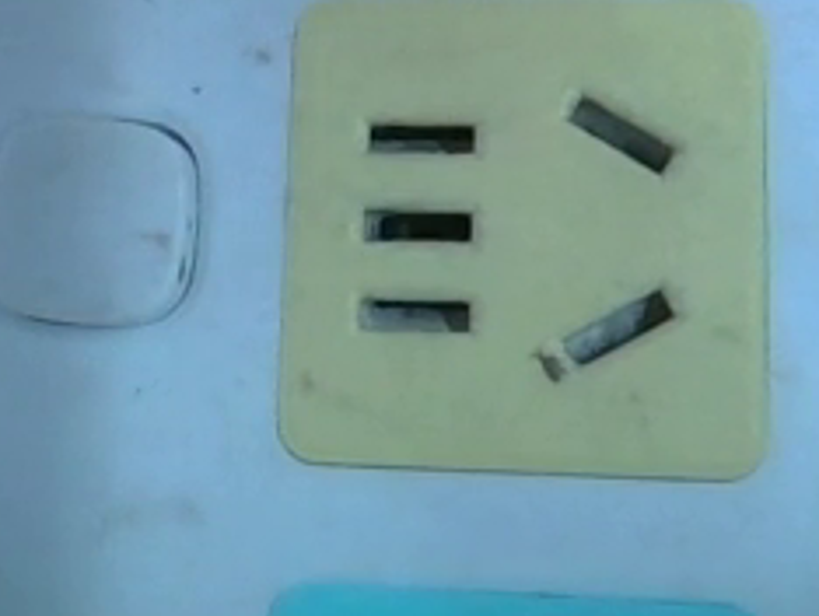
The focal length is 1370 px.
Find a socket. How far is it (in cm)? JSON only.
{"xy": [526, 180], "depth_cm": 9.6}
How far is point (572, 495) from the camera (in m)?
0.09
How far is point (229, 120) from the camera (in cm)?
9.8
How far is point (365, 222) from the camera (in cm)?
9.7
